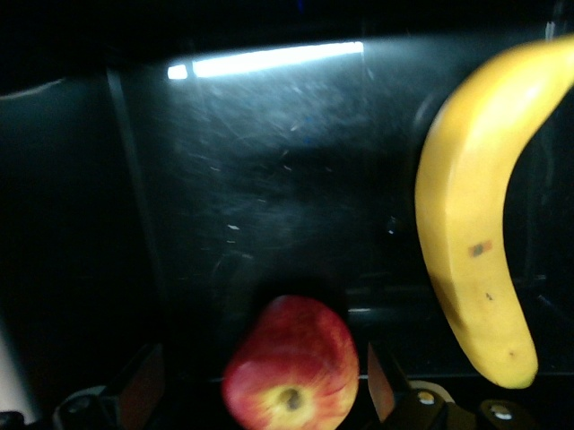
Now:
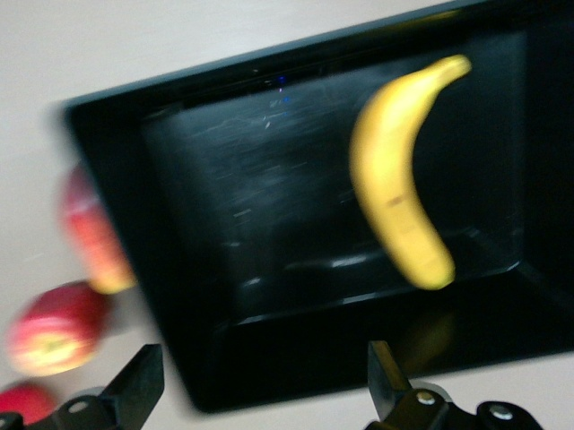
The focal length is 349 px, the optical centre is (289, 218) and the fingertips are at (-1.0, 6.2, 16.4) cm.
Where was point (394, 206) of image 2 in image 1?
[476, 255]
